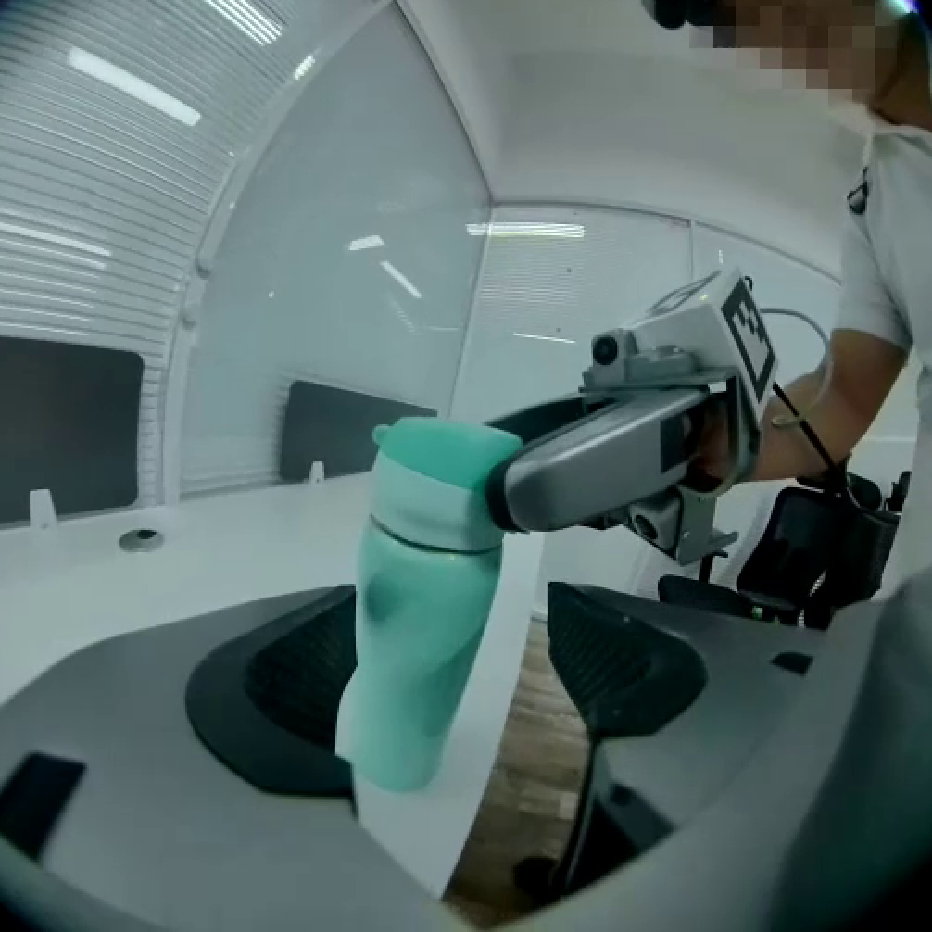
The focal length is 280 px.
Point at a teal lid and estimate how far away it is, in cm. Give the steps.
Position in the image: (453, 453)
Edge pixels: (436, 478), (452, 421)
Size in the image = sqrt((452 - 436)**2 + (478 - 421)**2) = 59 px
Physical size ~ 2.0 cm
Distance = focal length * physical size / size in the image = 280 * 2.0 / 59 = 9.5 cm
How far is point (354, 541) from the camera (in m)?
0.450
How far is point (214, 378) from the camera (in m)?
0.426
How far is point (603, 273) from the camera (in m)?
1.234
